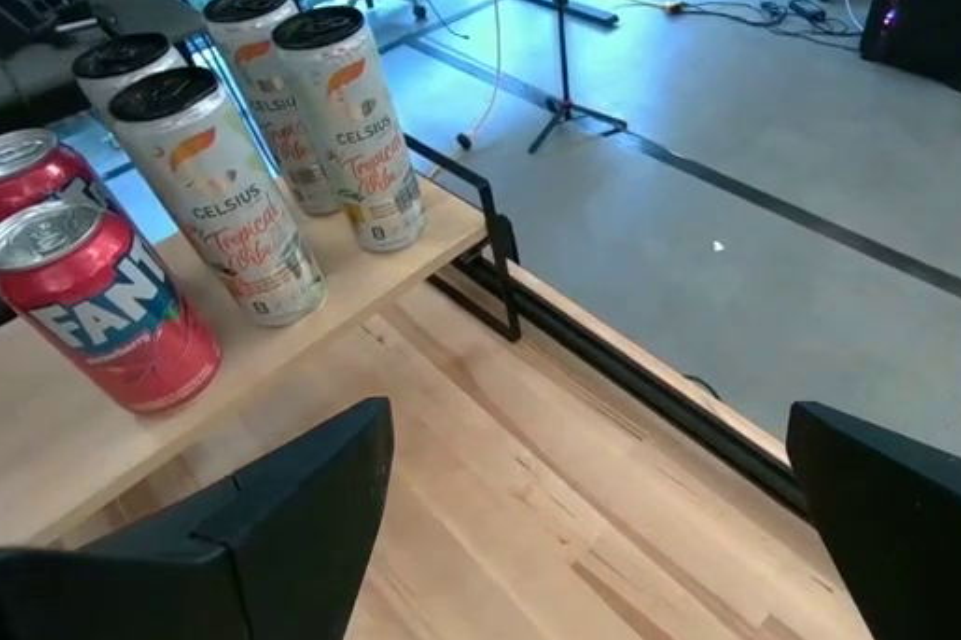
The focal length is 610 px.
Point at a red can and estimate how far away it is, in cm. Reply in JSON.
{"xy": [21, 170], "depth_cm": 33.8}
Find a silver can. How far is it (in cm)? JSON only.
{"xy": [133, 56], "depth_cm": 34.4}
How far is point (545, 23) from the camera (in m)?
3.10
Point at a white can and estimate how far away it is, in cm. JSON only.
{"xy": [187, 140], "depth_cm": 30.1}
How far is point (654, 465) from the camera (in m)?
0.47
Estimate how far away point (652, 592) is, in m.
0.41
